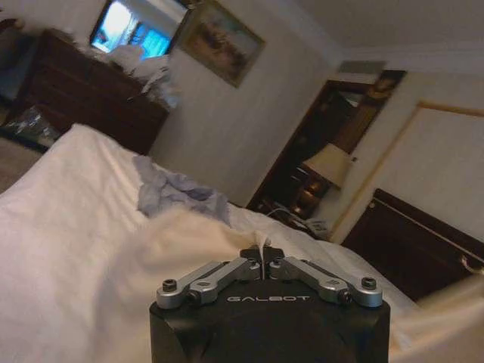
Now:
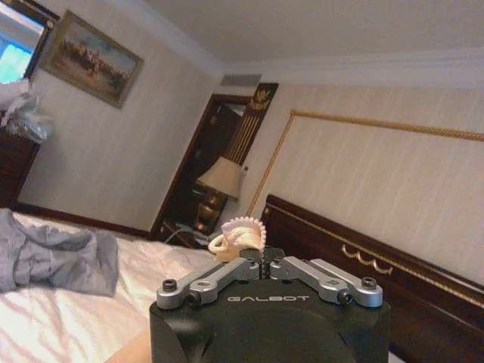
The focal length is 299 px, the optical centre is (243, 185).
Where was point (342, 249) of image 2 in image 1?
[462, 260]
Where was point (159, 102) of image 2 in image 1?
[273, 84]
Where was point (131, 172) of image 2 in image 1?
[237, 149]
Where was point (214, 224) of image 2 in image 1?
[312, 210]
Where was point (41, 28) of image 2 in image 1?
[184, 10]
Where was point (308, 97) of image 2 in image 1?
[442, 88]
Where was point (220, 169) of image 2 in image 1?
[327, 156]
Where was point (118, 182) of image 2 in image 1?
[225, 157]
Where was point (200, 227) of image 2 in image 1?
[297, 210]
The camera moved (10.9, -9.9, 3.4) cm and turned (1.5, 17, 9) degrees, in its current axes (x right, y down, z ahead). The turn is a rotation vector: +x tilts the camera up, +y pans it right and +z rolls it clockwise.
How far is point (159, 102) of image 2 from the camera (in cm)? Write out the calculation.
Same point in image 1: (273, 84)
Lens distortion: small
With the camera's turn undone = (273, 84) rotated by (-1.5, -17, -9) degrees = (168, 94)
Disparity in x = 168 - 159 = 9 px, too small to triangulate
Estimated depth: about 358.2 cm
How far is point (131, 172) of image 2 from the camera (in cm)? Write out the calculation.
Same point in image 1: (237, 149)
Lens distortion: small
With the camera's turn undone = (237, 149) rotated by (-1.5, -17, -9) degrees = (140, 164)
Disparity in x = 140 - 131 = 9 px, too small to triangulate
Estimated depth: about 360.9 cm
